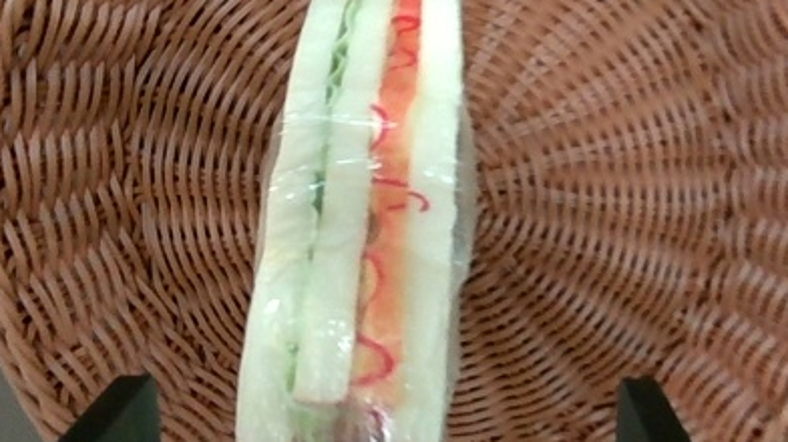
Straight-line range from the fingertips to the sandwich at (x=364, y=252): 1.6 in.
